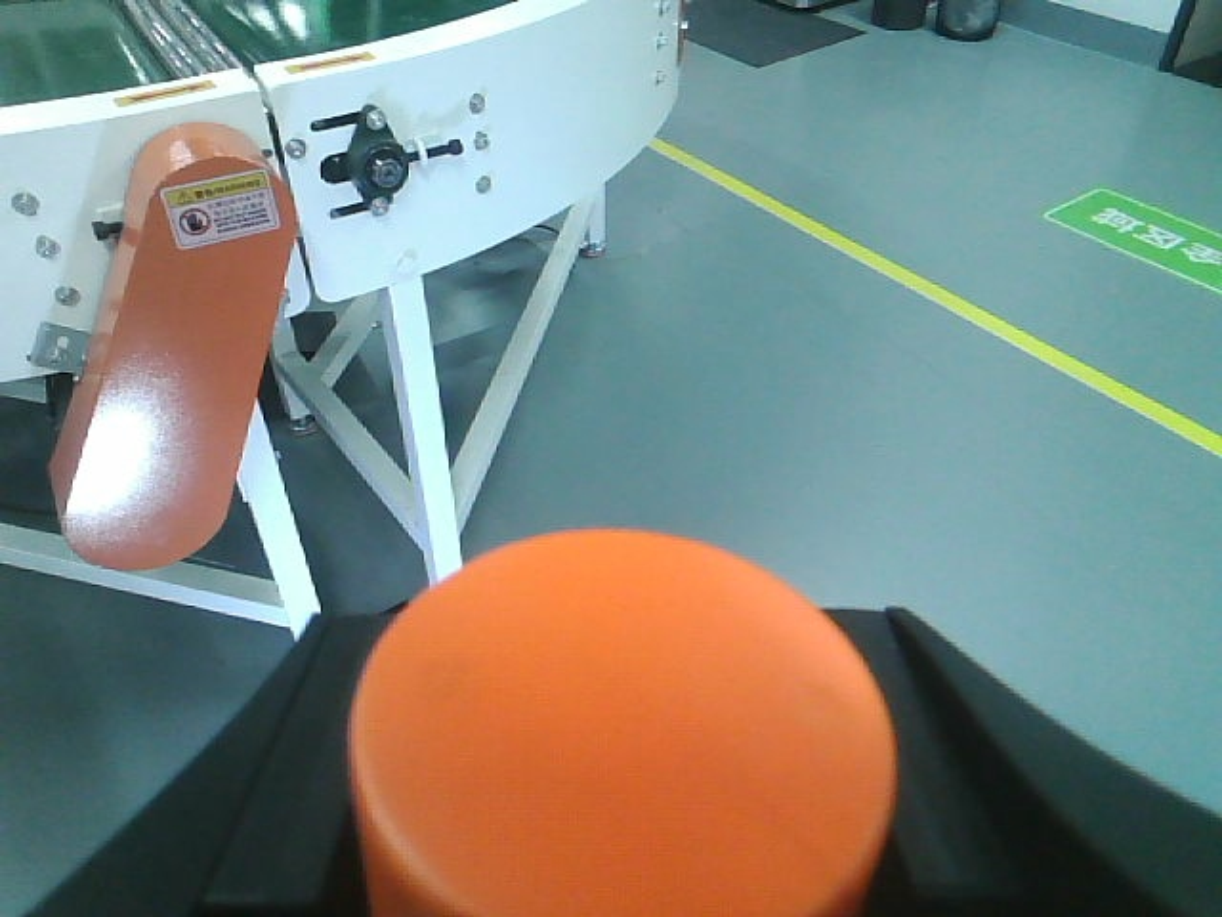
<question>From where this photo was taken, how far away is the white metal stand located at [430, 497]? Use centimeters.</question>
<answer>119 cm.</answer>
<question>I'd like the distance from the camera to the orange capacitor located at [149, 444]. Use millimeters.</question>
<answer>777 mm.</answer>
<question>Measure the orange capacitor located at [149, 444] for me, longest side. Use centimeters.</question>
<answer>38 cm.</answer>
